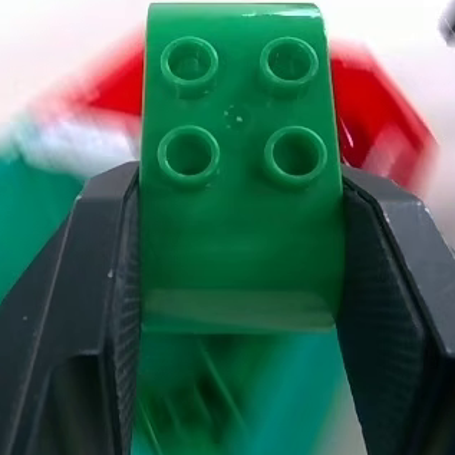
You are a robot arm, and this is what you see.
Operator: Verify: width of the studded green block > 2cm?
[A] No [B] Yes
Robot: [B]
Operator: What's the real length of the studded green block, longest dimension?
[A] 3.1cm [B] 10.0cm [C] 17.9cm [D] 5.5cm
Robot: [D]
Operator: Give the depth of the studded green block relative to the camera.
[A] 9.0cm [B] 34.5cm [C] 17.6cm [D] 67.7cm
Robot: [A]
